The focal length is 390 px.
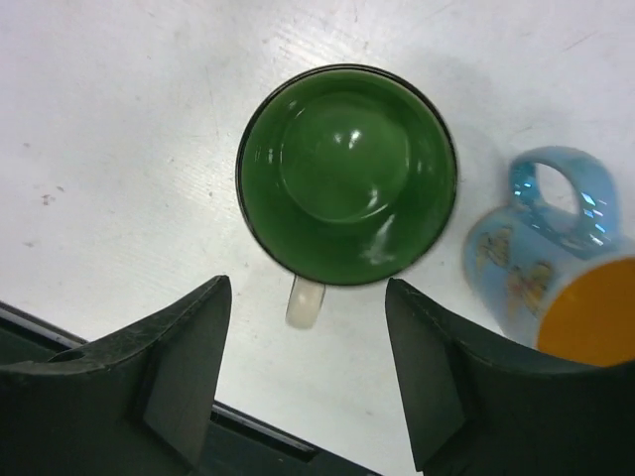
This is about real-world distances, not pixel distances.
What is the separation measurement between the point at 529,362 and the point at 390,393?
292 mm

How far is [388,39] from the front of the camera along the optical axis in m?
0.255

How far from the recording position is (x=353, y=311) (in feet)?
1.034

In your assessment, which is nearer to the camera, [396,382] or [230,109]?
[230,109]

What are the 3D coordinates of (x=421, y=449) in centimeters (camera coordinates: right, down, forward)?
(2.8, 5.7, 10.3)

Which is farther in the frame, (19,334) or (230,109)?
(19,334)

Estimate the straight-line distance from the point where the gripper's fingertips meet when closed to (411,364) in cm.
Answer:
5.1

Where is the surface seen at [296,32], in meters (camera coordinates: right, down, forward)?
(-0.013, -0.136, 0.257)

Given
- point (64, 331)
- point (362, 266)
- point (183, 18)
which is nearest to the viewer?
point (362, 266)

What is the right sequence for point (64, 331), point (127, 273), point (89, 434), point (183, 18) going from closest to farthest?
point (89, 434)
point (183, 18)
point (127, 273)
point (64, 331)

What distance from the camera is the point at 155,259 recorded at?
0.312 meters

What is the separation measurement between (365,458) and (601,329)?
25.9 centimetres

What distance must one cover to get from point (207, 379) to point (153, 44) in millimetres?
241

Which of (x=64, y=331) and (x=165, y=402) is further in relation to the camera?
(x=64, y=331)

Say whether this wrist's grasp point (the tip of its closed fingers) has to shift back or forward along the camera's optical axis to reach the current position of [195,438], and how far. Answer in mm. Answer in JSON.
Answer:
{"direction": "back", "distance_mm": 43}

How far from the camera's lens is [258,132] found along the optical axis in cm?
17.5

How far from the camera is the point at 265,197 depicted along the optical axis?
197mm

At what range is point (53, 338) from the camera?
34.4cm

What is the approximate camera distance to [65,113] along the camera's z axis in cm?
28.3

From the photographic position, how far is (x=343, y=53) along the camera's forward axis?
25.9 centimetres

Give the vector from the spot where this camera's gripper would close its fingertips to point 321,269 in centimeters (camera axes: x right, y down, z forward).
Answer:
(0.6, -0.3, 4.1)

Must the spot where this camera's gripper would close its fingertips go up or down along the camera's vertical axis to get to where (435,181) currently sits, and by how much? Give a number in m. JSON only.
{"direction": "up", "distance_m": 0.045}

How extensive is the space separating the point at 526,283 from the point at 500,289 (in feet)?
0.082

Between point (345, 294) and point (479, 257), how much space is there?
0.104m

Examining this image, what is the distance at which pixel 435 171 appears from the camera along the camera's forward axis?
0.188 metres

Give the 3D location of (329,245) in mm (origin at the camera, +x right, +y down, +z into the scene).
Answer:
(8, 5, 208)

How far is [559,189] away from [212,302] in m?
0.263
